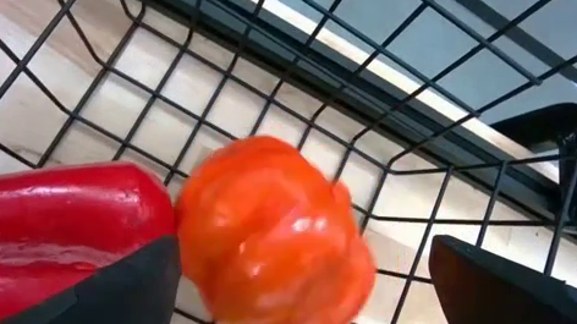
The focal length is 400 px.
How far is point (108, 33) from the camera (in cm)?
19.3
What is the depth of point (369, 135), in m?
0.226
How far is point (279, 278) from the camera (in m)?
0.128
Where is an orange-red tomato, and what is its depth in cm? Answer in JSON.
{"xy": [278, 265], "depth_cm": 12.8}
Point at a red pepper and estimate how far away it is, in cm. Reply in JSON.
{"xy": [53, 221], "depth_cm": 11.6}
